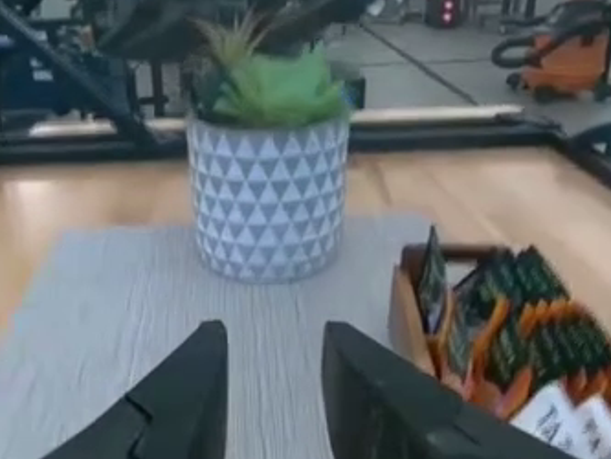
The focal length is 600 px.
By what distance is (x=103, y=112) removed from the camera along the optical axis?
757 mm

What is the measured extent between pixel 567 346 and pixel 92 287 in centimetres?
34.2

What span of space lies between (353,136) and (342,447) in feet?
2.39

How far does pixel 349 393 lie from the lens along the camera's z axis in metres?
0.09

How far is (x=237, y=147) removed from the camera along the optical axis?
0.44 meters

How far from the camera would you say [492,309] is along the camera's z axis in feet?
1.17

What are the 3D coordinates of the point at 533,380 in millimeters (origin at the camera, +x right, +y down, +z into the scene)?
(100, 68, 281)

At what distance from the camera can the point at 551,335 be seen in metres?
0.30

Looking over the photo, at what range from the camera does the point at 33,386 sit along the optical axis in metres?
0.35

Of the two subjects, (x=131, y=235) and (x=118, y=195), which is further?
(x=118, y=195)

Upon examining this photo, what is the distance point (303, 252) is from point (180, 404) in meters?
0.41

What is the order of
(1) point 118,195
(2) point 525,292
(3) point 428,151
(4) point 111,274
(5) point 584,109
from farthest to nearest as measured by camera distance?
(5) point 584,109 > (3) point 428,151 > (1) point 118,195 > (4) point 111,274 > (2) point 525,292

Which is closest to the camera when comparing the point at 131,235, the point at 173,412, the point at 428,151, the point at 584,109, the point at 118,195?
the point at 173,412

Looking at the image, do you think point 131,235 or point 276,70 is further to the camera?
point 131,235

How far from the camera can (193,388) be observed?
76mm

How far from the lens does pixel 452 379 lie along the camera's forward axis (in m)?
0.30

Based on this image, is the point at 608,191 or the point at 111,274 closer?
the point at 111,274

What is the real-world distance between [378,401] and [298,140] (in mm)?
365

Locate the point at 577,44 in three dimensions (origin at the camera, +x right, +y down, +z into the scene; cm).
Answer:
(177.2, -121.7, 433.2)

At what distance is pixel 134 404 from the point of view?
0.07 m

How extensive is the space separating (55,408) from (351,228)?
33.1cm

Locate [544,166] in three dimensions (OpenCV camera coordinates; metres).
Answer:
(0.276, -0.073, 0.757)

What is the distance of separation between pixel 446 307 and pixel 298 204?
15.9 centimetres
